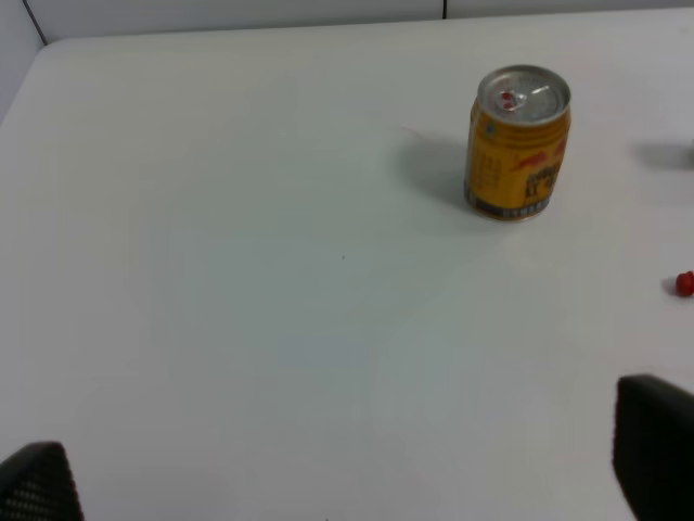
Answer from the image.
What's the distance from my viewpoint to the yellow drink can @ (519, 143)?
About 42.5 centimetres.

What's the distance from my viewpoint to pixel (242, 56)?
About 64.5 centimetres.

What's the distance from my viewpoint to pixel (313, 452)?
About 37.9 centimetres.

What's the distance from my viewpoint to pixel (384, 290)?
About 45.2 centimetres.

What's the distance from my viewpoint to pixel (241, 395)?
About 40.4 centimetres.

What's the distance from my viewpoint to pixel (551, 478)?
About 36.3 centimetres.

